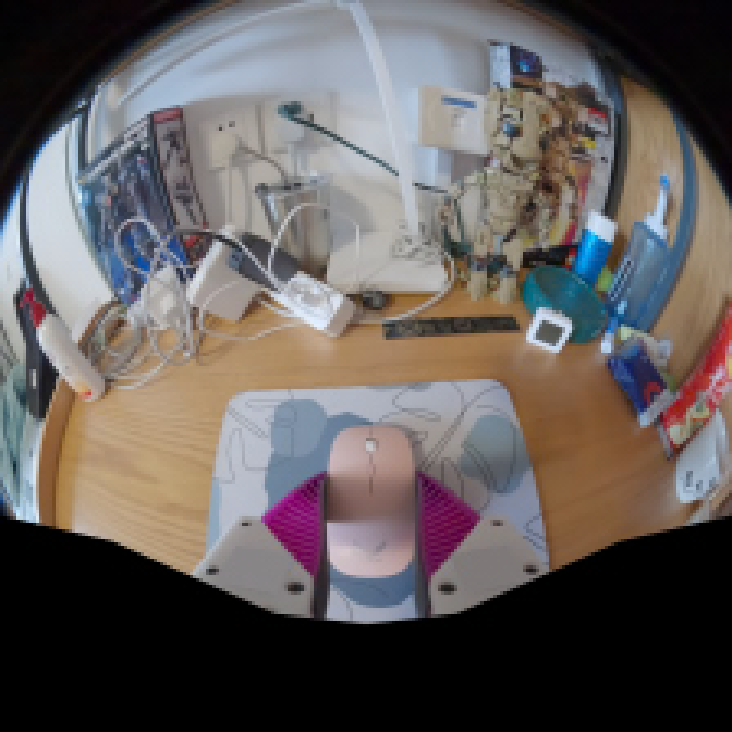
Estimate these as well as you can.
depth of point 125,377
0.279 metres

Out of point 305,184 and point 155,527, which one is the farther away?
Point 305,184

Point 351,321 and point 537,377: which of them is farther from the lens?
Point 351,321

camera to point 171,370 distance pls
0.283 metres

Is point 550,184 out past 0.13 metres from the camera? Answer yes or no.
Yes

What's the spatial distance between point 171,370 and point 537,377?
0.410 metres

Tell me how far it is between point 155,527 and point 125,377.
0.216 metres

